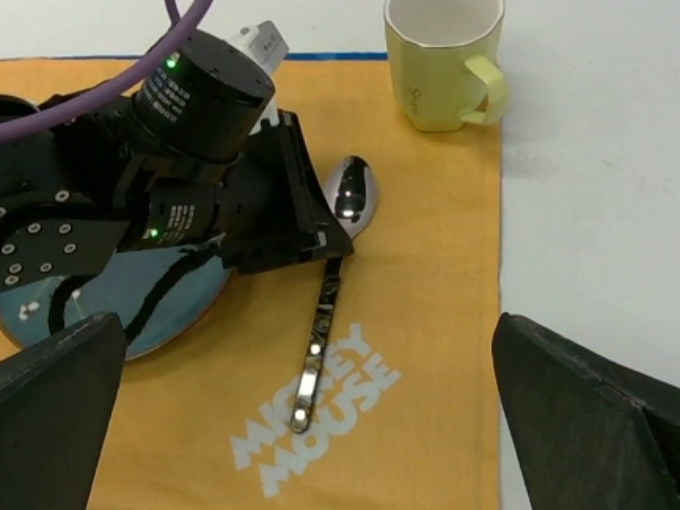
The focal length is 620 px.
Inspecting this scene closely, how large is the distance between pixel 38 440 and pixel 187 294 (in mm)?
361

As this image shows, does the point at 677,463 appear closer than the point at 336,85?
Yes

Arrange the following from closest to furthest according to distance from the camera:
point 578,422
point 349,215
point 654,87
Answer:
point 578,422, point 349,215, point 654,87

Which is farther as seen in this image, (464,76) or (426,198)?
(426,198)

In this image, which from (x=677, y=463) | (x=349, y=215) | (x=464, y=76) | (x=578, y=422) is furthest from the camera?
(x=349, y=215)

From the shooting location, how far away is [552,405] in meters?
0.12

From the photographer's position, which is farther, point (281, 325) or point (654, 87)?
point (654, 87)

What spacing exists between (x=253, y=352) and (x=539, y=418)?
0.34 meters

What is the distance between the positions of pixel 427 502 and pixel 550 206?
0.24 m

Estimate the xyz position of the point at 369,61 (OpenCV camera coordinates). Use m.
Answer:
(0.027, -0.177, 0.565)

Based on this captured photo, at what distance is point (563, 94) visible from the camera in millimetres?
528

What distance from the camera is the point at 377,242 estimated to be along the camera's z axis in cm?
47.5

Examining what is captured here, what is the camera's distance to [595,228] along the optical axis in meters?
0.47

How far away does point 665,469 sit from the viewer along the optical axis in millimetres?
79

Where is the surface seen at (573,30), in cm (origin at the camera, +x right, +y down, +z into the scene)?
(21.0, -20.2, 56.0)

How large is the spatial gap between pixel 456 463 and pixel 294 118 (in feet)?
0.80

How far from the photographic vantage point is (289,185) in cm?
37.9

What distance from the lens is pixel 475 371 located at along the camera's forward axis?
0.42 metres

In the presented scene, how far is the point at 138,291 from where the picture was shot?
47.0 cm

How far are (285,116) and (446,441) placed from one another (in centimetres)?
23.2

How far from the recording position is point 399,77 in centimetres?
46.7

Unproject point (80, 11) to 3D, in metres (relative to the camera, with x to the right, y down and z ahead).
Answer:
(-0.282, -0.265, 0.647)

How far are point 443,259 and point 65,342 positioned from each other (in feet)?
1.21
